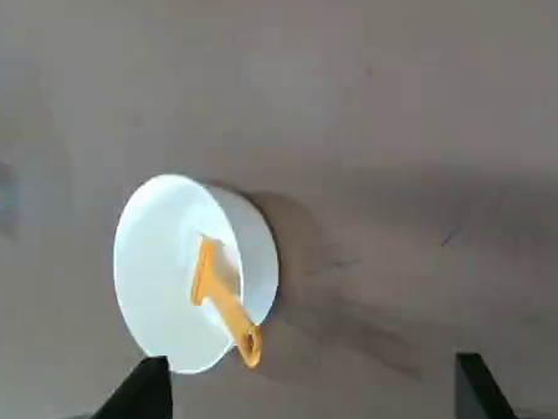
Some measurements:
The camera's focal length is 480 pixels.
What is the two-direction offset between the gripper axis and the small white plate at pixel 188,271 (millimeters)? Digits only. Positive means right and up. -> [-99, -23]
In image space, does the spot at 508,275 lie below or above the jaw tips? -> above
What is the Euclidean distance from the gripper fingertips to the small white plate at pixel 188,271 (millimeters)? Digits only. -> 201
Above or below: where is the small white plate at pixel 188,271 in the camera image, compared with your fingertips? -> above
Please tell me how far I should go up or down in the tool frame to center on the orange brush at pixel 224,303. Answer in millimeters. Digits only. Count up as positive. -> -25
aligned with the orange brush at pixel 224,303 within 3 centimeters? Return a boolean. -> false
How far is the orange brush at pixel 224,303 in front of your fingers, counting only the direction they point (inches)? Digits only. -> 4.6
